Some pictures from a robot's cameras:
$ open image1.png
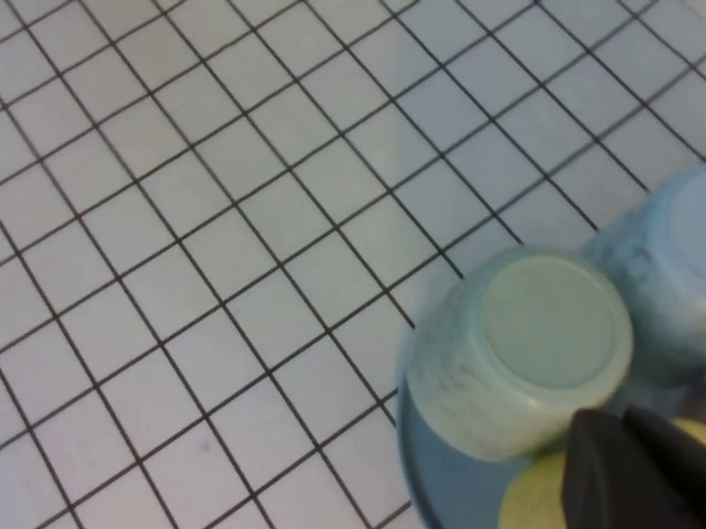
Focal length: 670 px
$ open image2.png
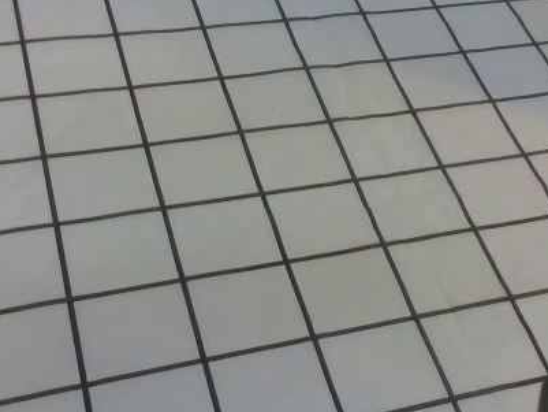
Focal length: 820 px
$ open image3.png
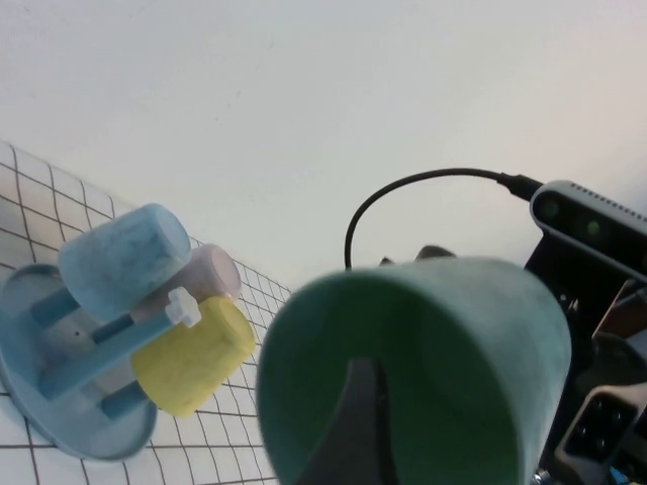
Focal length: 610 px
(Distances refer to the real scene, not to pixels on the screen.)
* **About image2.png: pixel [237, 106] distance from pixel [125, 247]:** 4.4 inches
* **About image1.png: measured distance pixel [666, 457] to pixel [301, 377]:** 11.1 inches
